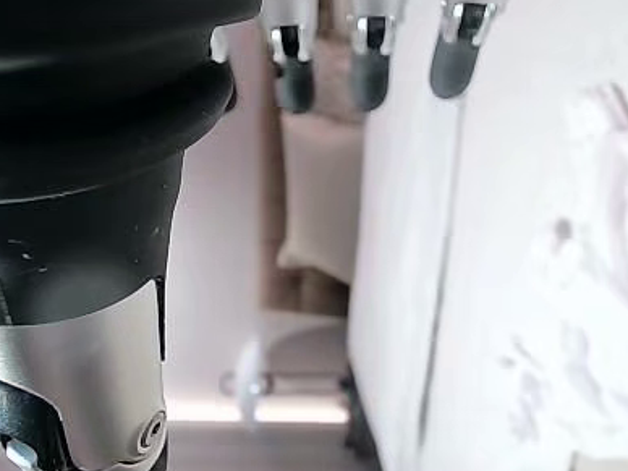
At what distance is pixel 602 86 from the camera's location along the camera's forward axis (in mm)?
535

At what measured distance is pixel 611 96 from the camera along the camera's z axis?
52.4 cm

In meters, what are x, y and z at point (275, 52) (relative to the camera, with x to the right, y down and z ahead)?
(-0.012, -0.057, 0.160)

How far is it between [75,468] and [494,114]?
76.0cm

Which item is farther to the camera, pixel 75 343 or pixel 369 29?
pixel 369 29

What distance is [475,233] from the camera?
0.778 meters

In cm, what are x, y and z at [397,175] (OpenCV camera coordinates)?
(17.6, -12.8, 109.3)

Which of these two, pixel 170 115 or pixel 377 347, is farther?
pixel 377 347

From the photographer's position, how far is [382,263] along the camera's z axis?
1135 millimetres

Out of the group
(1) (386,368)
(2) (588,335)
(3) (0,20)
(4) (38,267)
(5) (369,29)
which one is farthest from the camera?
(1) (386,368)

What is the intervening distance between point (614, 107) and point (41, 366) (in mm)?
575

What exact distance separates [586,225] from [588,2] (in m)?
0.245

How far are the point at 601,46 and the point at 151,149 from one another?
60.5 centimetres

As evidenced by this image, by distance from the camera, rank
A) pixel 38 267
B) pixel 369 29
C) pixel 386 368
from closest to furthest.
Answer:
pixel 38 267
pixel 369 29
pixel 386 368

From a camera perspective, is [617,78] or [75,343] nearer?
[75,343]

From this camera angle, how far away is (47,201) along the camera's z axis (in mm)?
57

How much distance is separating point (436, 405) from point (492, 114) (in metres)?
0.483

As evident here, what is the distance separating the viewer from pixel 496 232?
72.1 centimetres

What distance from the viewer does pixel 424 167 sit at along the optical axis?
3.155 ft

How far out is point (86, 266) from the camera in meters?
0.066

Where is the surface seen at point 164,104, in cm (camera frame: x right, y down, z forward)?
(-1.8, -1.6, 6.1)

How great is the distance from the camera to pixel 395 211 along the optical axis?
42.87 inches

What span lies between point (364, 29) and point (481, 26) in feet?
0.114
